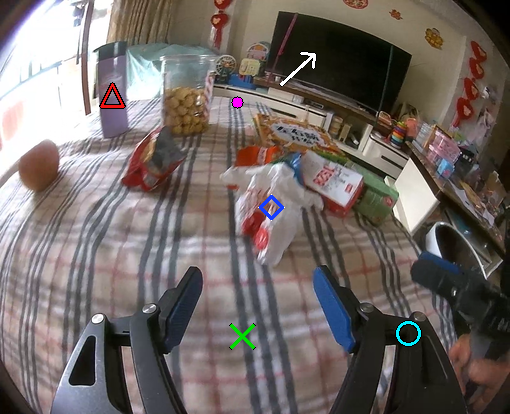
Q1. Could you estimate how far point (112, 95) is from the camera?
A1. 22.6 cm.

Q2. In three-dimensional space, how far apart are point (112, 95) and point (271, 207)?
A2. 35.6 cm.

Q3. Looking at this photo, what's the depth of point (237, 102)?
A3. 47.7 cm.

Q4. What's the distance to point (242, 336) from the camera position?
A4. 12.2 cm.

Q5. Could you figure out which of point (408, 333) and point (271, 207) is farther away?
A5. Point (271, 207).

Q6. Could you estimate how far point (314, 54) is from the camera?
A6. 117.1 cm.

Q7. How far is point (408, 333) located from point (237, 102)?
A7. 57.6 cm.

